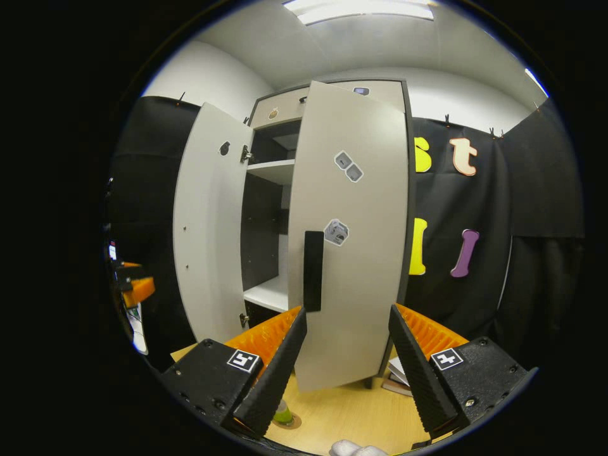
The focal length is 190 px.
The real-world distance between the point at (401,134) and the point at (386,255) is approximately 325mm.
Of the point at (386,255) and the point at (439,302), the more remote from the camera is the point at (439,302).
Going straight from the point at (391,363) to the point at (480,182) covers 1056mm.
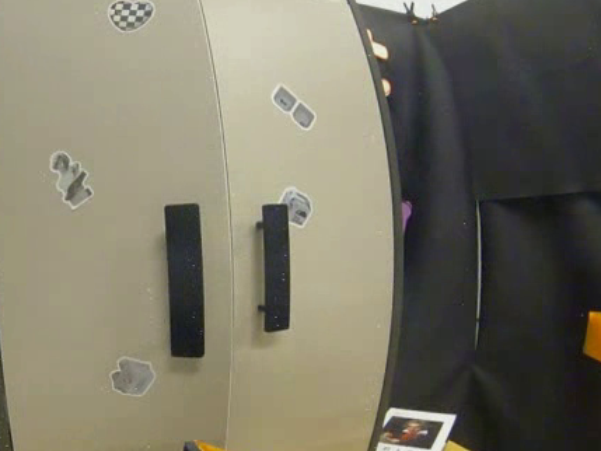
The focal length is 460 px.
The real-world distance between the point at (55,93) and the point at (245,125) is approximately 192mm.
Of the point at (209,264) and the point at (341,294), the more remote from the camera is the point at (341,294).
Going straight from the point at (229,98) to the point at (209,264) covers 178mm.
